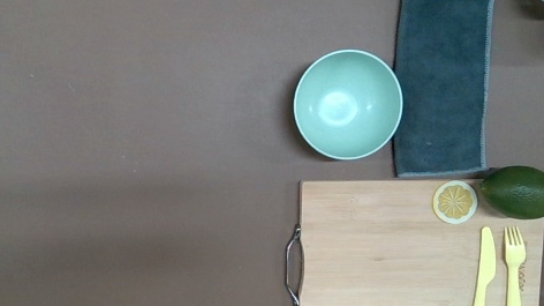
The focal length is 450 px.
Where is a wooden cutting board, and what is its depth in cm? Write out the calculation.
Pixel: (390, 271)
Opposite edges: (303, 264), (541, 264)
Apparent size = 541 − 303 = 238 px
Physical size ≈ 32.4 cm
Depth = focal length × physical size / apparent size = 450 × 32.4 / 238 = 61.3 cm
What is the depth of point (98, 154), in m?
0.607
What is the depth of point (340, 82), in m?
0.578
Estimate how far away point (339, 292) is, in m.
0.608
